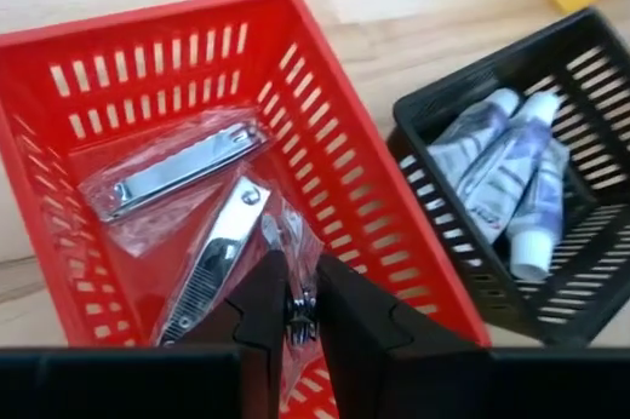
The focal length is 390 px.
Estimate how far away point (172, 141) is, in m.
0.166
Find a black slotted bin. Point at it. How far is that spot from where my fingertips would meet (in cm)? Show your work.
Where the fingertips would meet: pixel (301, 273), depth ≈ 11.0 cm
Black slotted bin: pixel (572, 61), depth ≈ 21.8 cm
Ahead = object depth − fingertip depth = 21.8 − 11.0 = 10.8 cm
Right of the fingertips ≈ 16.2 cm
Down from the fingertips ≈ -10.0 cm
Distance = √(ahead² + right² + down²) = √(10.8² + 16.2² + (-10.0)²) = 21.9 cm
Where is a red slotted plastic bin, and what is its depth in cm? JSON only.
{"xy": [85, 80], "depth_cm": 13.8}
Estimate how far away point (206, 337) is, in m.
0.062
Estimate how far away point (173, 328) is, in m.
0.143
